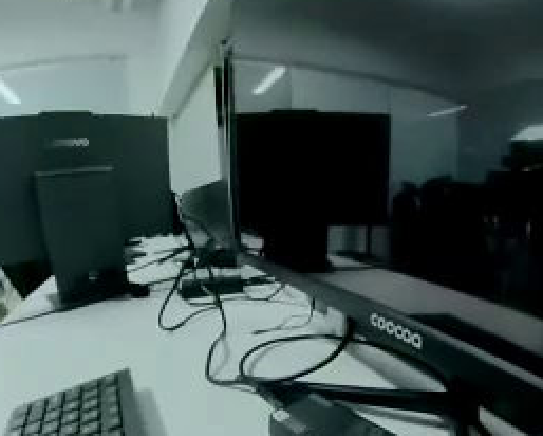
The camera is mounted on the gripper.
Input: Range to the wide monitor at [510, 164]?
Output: 11.6cm.
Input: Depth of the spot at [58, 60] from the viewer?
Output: 262.1cm.
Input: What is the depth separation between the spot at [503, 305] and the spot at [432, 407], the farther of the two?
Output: 9.2cm.
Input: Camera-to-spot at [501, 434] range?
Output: 18.1cm.
